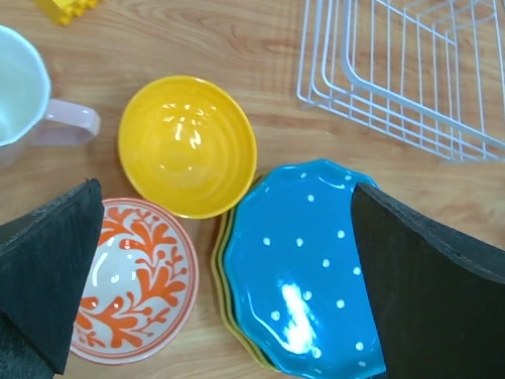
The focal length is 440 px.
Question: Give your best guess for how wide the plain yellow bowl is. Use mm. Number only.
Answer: 125

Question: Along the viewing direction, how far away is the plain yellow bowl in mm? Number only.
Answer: 401

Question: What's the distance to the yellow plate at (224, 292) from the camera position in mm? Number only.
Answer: 374

